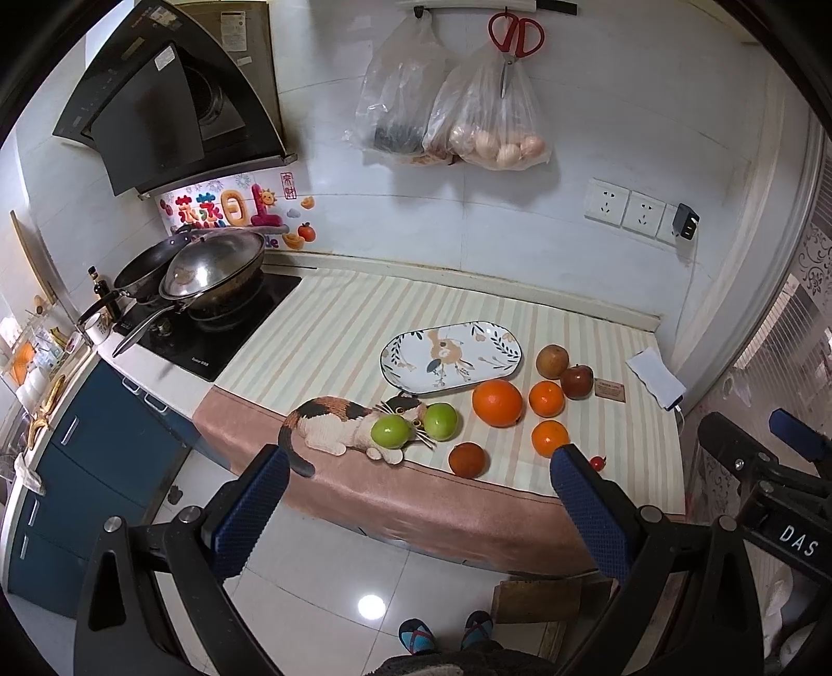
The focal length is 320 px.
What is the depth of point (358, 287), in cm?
83.1
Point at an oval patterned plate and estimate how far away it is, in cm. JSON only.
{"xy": [411, 372], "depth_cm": 61.7}
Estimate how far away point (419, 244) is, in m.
0.773
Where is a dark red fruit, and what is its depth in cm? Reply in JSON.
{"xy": [467, 459], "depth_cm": 45.7}
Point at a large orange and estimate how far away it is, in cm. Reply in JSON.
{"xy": [497, 403], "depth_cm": 50.0}
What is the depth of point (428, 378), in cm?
60.5
